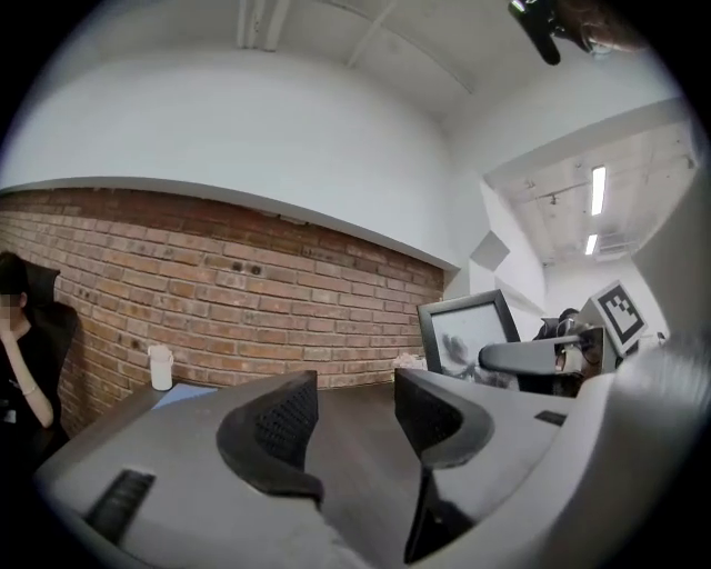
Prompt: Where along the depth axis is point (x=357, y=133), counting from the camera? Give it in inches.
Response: 28.7 inches

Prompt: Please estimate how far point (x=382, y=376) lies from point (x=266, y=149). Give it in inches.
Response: 44.7 inches

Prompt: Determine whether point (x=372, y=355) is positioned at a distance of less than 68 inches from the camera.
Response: yes

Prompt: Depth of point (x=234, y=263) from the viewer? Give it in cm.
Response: 54.9 centimetres

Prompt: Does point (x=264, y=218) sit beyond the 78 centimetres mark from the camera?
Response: no

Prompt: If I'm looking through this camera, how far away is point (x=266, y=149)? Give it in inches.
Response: 19.9 inches

